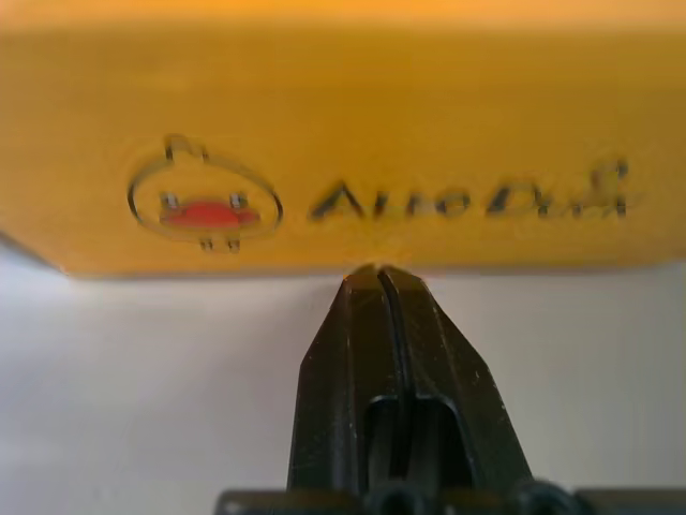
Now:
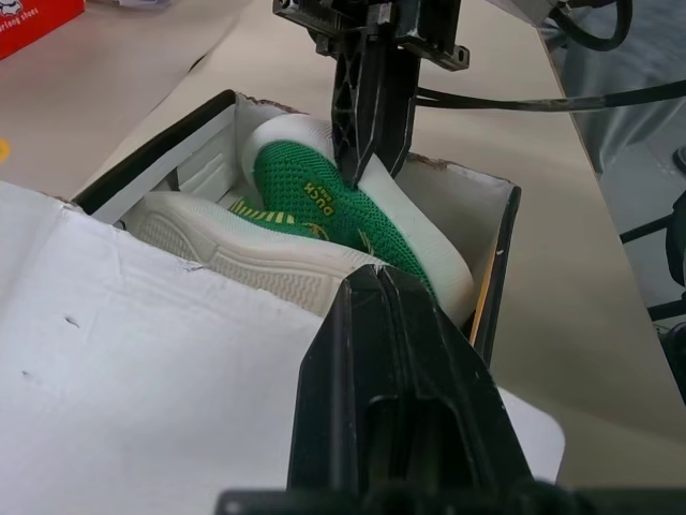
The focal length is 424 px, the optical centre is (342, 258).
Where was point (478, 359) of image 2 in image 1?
on the gripper
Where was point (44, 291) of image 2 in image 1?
out of view
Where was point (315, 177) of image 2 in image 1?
out of view
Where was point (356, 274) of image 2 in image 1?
on the gripper
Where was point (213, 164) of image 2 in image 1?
out of view
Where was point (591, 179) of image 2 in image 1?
out of view
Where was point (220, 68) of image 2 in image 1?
out of view
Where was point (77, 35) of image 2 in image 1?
out of view
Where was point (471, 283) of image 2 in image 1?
out of view
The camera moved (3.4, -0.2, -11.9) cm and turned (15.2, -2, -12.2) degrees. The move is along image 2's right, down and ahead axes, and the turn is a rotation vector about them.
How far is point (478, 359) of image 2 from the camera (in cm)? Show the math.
In image 1: it moves with the camera, so can't triangulate
Depth by eye ≈ 6.7 cm
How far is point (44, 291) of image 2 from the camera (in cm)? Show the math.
In image 1: out of view, so can't triangulate
Depth by eye ≈ 13.1 cm
